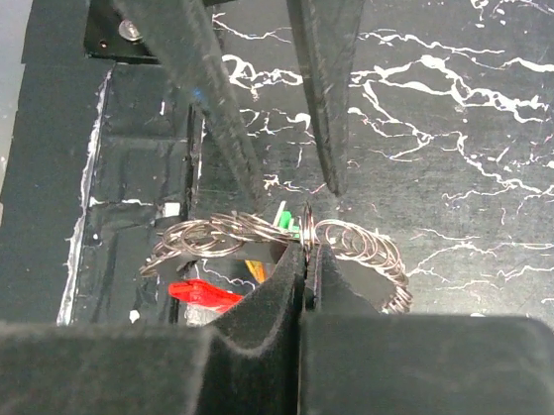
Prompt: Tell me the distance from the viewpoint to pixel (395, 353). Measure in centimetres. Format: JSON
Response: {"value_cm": 3.1}

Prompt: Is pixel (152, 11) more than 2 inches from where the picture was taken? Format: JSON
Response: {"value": true}

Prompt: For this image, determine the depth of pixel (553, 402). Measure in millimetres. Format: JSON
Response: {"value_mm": 28}

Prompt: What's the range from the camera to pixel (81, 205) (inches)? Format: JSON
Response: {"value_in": 12.2}

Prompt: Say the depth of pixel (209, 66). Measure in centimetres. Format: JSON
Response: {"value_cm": 11.4}

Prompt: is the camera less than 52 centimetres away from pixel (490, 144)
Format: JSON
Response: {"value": true}

